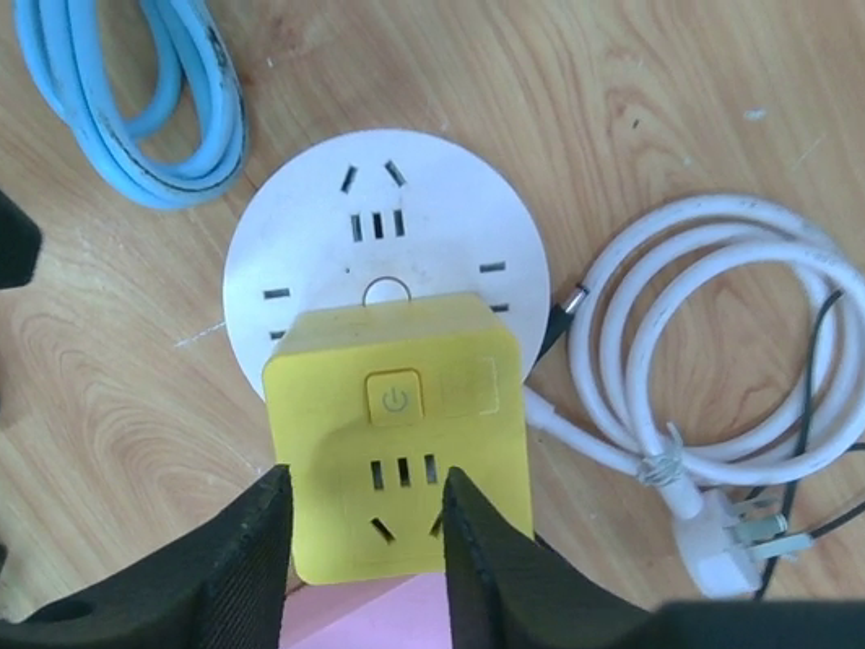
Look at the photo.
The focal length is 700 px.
Q: Which one, the round white socket disc or the plug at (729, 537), is not the leftmost of the two?
A: the plug
Q: If grasping right here misses the plug, was the gripper too far to the right or left in the camera view?
A: left
Q: If a radar at the camera scanned the scene, which of the yellow plastic cube socket or the plug would give the longer echo delay?
A: the plug
Q: If you slide a card upward over the picture from the bottom, which of the plug or the round white socket disc disappears later?
A: the round white socket disc
Q: Would the plug need a longer hook than the yellow plastic cube socket to pull it in to the camera?
A: yes
